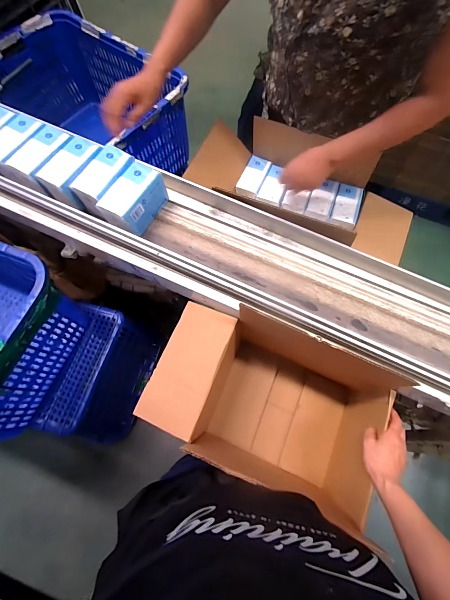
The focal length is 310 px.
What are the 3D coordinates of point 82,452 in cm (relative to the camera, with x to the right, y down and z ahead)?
(-52.5, 56.5, 130.9)

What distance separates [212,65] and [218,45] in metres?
0.127

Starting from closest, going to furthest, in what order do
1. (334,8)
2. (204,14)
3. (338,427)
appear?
(334,8)
(204,14)
(338,427)

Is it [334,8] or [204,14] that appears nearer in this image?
[334,8]

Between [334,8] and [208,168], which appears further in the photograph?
[208,168]

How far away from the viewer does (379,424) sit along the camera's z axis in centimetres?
59.7

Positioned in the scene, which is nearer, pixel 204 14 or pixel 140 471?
pixel 204 14

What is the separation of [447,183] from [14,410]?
1844mm

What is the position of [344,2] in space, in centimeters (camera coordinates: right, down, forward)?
(18.9, -46.9, 43.1)

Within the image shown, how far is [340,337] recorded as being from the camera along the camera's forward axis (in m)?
0.539

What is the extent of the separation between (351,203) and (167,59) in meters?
0.525

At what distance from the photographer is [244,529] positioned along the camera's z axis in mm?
263

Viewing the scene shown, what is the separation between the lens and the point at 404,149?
1.212 m

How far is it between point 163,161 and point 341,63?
0.815 meters

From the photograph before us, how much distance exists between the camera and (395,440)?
0.558 m

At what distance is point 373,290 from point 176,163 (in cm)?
98.6

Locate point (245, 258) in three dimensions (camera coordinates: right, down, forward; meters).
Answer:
(0.047, -0.089, 0.634)

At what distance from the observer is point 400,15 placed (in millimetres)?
415

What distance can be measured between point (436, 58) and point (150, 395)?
2.560 ft

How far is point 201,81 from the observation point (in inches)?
82.62

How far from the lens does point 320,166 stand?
0.629 meters

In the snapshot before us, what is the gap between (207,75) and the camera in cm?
206.7

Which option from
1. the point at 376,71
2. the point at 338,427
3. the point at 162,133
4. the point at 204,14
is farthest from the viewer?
the point at 162,133
